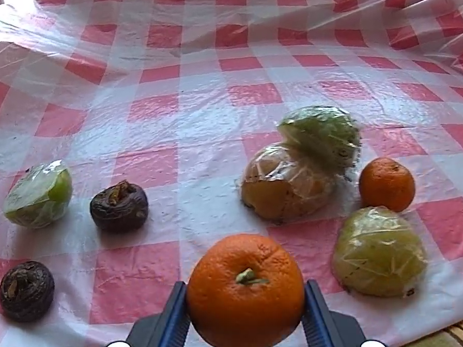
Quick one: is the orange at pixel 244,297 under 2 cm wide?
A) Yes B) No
B
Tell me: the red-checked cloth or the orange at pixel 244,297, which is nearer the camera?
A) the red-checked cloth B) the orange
B
